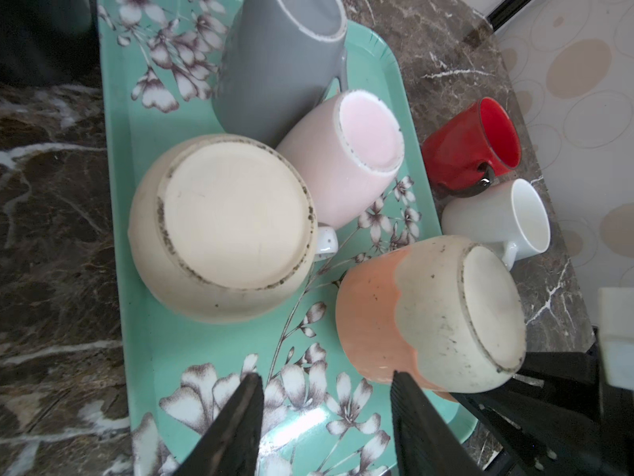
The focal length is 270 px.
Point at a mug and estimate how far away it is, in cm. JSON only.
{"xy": [424, 313], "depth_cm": 14.5}
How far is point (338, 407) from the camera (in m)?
0.218
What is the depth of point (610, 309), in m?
0.112
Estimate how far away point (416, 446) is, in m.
0.071
